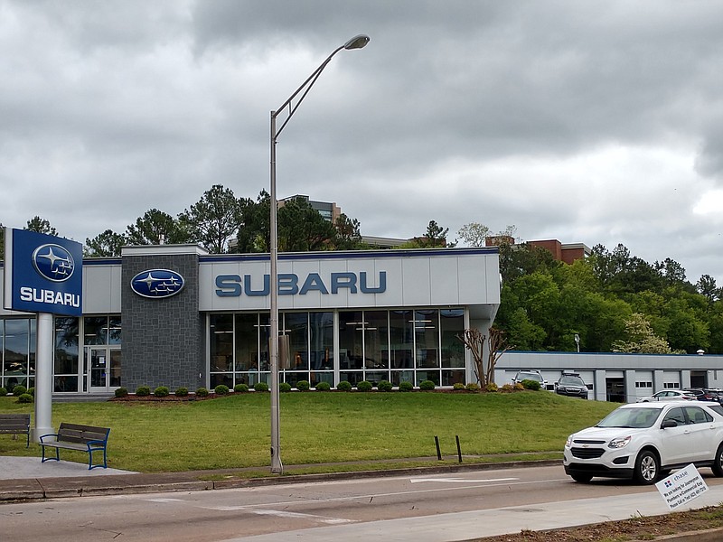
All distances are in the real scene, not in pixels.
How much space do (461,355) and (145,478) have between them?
95.2 ft

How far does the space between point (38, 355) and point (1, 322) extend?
86.4 ft

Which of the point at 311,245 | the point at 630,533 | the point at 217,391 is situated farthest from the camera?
the point at 311,245

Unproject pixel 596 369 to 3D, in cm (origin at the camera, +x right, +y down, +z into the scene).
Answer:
(1855, 780, 7081)

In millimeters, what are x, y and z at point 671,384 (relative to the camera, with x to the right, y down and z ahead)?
(25419, 9314, 73812)

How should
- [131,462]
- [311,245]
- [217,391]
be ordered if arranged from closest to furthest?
[131,462] → [217,391] → [311,245]

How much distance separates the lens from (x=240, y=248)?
7875 centimetres

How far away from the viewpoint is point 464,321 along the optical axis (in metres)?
46.4

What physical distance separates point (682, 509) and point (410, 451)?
44.6ft

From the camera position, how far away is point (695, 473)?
10680mm

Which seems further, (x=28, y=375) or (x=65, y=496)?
(x=28, y=375)

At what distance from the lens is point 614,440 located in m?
17.6

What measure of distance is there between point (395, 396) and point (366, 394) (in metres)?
1.40

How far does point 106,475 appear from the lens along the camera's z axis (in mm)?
19609

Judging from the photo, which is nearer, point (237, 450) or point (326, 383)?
point (237, 450)

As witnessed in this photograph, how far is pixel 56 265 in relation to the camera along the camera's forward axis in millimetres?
25219

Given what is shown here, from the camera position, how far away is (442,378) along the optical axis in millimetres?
46469

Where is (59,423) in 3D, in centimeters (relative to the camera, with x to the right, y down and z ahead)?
(-1062, 535, 3156)

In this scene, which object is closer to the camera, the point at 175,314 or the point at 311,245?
the point at 175,314

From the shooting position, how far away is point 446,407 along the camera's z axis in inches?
1505

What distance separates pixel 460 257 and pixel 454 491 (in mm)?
28873

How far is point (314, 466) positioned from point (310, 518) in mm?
8545

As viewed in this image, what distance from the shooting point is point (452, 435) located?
98.5ft
